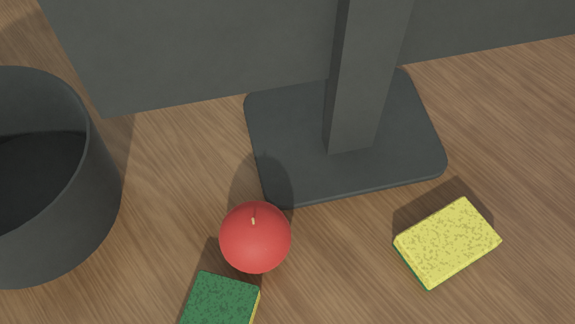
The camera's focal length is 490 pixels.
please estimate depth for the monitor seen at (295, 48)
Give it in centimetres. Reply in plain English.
The monitor seen at (295, 48) appears at a camera distance of 44.3cm.

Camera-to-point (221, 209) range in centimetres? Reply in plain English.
Along the camera's viewing axis, point (221, 209) is 54.4cm out.

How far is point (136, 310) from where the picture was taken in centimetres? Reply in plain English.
The distance from the camera to point (136, 310) is 48.8cm.

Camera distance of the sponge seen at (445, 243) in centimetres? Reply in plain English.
The camera depth at the sponge seen at (445, 243) is 50.0cm.

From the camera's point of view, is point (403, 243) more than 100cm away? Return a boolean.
False

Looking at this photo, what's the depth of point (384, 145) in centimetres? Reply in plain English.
Point (384, 145) sits 57.7cm from the camera.

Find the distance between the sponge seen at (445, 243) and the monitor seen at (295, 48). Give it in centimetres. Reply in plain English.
The Euclidean distance from the sponge seen at (445, 243) to the monitor seen at (295, 48) measures 24.9cm.

